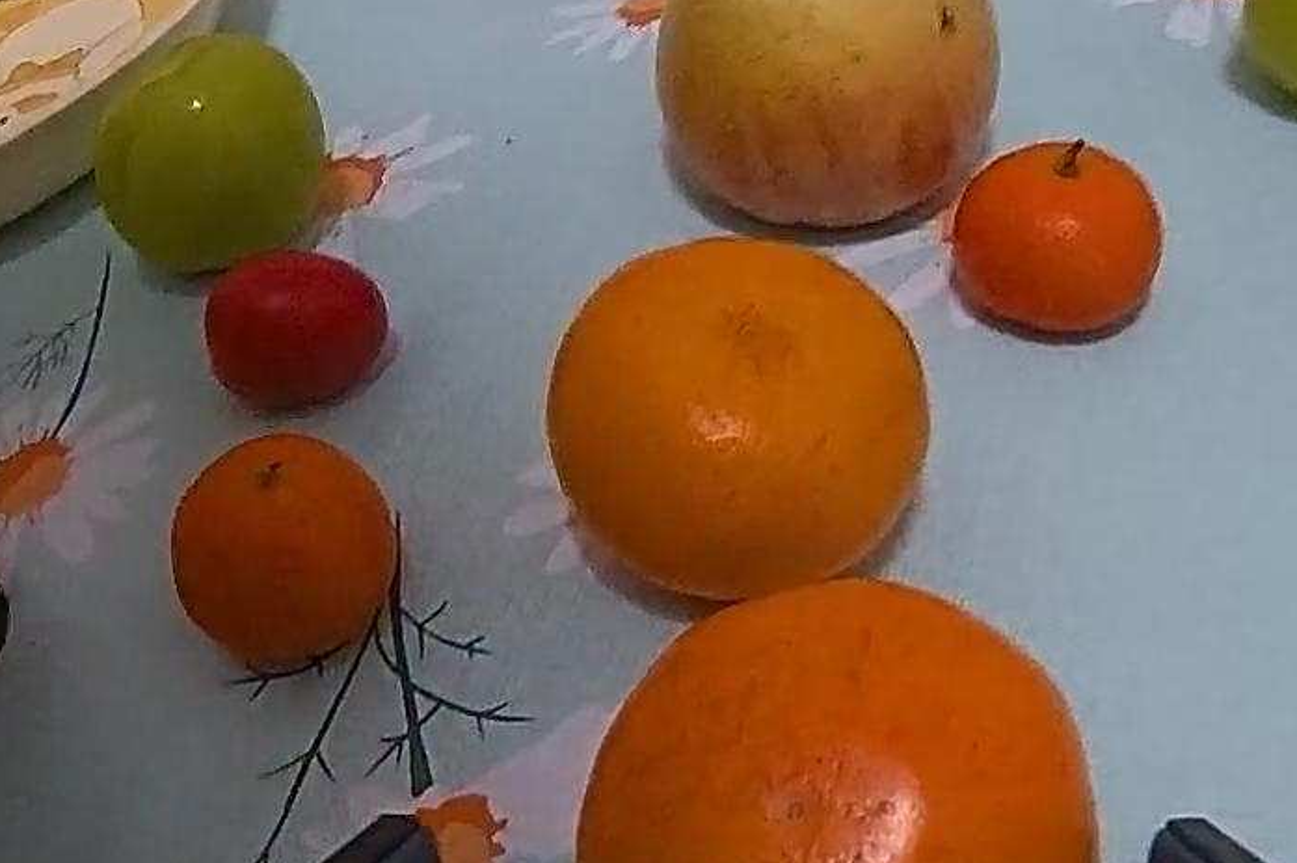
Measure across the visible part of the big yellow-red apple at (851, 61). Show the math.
Physical span ≈ 6.9 cm
Endpoints: (655, 61), (1000, 61)
Apparent span = 1000 - 655 = 345 px
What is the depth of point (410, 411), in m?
0.259
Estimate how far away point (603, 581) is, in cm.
22.8
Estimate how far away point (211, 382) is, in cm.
27.1
